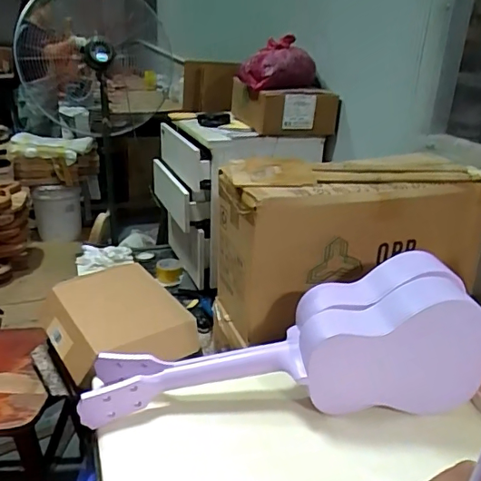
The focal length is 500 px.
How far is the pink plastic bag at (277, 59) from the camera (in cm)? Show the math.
Edges: (237, 72), (316, 71)
True span ≈ 22.6 cm
Apparent span = √((316 − 237)² + (72 − 71)²) = 79 px
Distance from the camera = focal length × true span ÷ apparent span = 500 × 22.6 ÷ 79 = 143.0 cm
